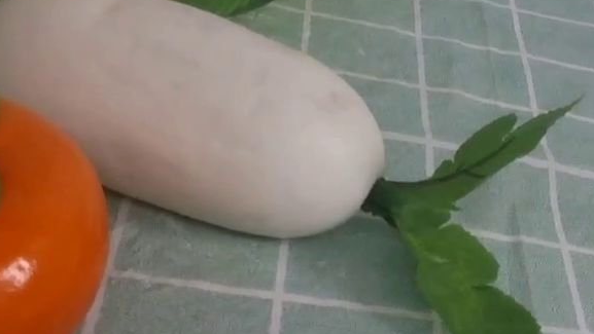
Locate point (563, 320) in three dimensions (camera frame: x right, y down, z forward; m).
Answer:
(0.083, 0.048, 0.282)

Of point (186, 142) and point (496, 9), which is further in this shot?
point (496, 9)

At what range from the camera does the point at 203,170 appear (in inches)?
10.28

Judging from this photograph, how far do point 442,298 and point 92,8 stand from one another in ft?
0.42

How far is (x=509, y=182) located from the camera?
33.0 centimetres

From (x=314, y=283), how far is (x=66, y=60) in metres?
0.09

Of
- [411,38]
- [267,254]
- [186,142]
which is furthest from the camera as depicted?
[411,38]

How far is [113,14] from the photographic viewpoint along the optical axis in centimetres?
27.1

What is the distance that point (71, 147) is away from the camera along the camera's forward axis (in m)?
0.24

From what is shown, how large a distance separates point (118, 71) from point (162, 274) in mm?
58

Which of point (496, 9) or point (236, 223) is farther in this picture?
point (496, 9)

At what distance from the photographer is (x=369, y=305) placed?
27.6 cm

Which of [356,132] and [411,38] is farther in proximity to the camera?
[411,38]

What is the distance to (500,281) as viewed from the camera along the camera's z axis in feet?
0.96

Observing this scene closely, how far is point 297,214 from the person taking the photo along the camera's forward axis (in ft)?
0.87

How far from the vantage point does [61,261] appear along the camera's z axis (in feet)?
0.69

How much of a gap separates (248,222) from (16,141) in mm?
72

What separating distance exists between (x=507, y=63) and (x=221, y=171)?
0.18m

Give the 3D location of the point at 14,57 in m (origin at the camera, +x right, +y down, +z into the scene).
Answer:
(-0.077, -0.030, 0.274)

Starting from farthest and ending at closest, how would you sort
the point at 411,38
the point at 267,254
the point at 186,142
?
the point at 411,38, the point at 267,254, the point at 186,142

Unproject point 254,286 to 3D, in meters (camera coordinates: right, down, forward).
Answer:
(-0.012, 0.035, 0.275)

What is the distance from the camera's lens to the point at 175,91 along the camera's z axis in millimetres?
260

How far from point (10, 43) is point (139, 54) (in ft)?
0.12
